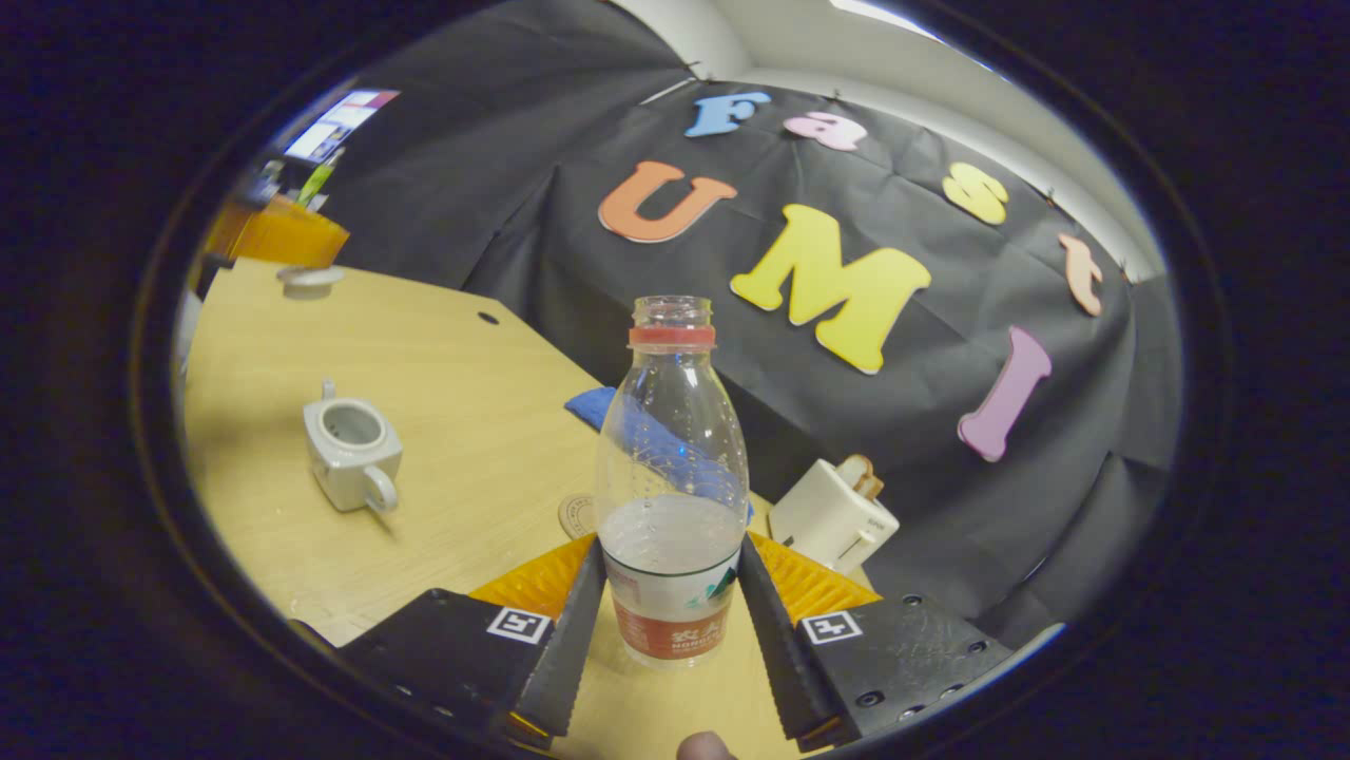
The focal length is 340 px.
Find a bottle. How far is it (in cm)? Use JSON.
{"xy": [672, 476], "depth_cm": 10.6}
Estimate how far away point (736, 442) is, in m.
0.118
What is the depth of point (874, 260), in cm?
61.2
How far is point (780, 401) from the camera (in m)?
0.655
